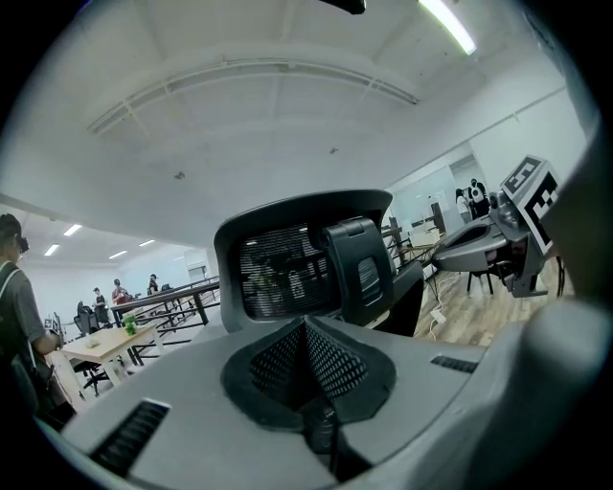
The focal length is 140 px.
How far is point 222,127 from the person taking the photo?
1.800 m

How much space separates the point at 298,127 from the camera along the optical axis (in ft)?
7.720

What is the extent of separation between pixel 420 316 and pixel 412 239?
96.7 cm

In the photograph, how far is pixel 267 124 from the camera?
210.7cm

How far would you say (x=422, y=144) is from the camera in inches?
83.48

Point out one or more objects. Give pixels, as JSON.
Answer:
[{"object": "headrest", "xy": [288, 269]}]

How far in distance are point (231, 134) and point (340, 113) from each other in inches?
82.44

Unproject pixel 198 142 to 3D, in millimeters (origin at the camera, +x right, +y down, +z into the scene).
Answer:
(-1823, -1743, 1793)

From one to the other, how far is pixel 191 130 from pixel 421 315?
4070 millimetres

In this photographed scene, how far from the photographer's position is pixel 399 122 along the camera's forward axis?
7.538ft

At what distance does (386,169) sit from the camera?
313.2cm

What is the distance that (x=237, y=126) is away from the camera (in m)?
1.913

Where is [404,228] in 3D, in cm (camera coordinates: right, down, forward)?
(140.2, -23.6, 182.4)

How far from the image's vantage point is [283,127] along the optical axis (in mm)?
2265
